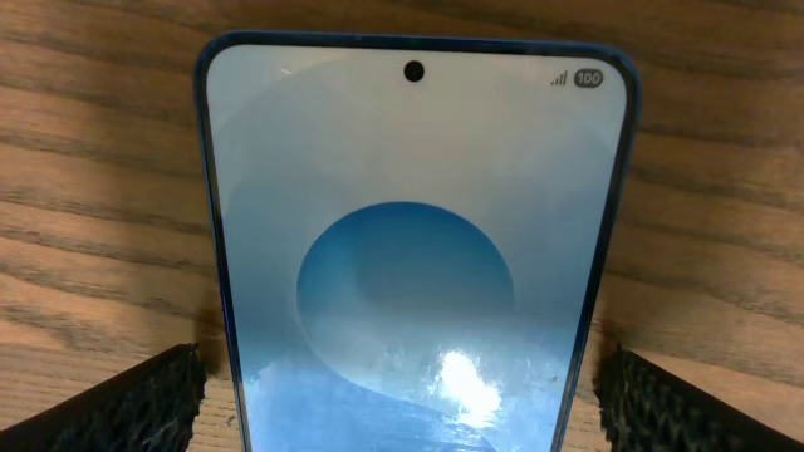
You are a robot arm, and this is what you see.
How far must the end effector travel sideways and vertically to aim directly at the phone at pixel (x=417, y=156)? Round it. Answer in a sentence.
The planar move that aligns the end effector with the phone at pixel (x=417, y=156) is 0.00 meters right and 0.05 meters up.
Camera-to-phone at pixel (x=417, y=156) range? Round it. Answer in a sentence.
From the viewpoint of this photo, the phone at pixel (x=417, y=156) is 0.07 meters away.
